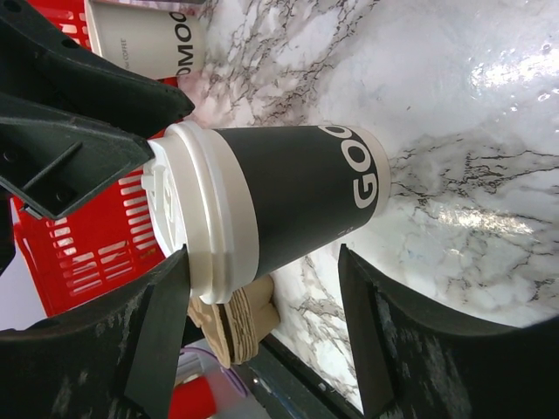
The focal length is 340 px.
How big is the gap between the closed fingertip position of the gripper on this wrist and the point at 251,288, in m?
0.212

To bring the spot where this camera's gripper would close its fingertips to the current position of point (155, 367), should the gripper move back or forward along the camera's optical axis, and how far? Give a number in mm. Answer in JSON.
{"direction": "back", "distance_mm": 49}

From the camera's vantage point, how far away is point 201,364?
929mm

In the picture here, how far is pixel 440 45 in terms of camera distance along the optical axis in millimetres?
153

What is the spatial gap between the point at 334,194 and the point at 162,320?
0.099m

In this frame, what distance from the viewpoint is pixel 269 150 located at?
157mm

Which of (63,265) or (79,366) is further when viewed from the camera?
(63,265)

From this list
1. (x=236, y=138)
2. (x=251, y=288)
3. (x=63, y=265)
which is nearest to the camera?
(x=236, y=138)

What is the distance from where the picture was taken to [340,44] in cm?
20.7

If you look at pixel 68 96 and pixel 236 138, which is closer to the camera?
pixel 236 138

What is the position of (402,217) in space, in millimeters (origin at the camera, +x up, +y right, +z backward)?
(-4, 69, -197)

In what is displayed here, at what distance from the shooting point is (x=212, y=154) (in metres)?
0.140

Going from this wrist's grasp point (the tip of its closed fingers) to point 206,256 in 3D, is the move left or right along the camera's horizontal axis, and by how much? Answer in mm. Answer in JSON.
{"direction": "left", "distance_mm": 24}

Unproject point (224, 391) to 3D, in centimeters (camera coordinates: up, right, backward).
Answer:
(-39.6, -12.7, -74.9)

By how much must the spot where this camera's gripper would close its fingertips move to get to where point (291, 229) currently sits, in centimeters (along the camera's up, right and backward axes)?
(1.2, 1.0, -0.6)

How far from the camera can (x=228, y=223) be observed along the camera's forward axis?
134 mm

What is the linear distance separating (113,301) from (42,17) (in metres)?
0.193

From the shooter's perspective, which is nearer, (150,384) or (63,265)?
(150,384)

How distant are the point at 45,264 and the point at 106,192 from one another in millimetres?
125

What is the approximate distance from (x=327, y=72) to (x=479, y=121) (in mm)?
107

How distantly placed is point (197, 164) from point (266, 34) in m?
0.186

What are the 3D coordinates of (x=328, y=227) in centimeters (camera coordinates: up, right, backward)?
(-0.8, 2.4, -17.3)

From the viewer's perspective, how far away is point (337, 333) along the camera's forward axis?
0.945 feet

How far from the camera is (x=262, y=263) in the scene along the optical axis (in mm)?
150

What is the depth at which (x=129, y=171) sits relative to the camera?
0.166 metres

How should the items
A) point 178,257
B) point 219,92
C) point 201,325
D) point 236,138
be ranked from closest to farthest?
point 178,257, point 236,138, point 219,92, point 201,325

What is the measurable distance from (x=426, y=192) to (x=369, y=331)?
10.3cm
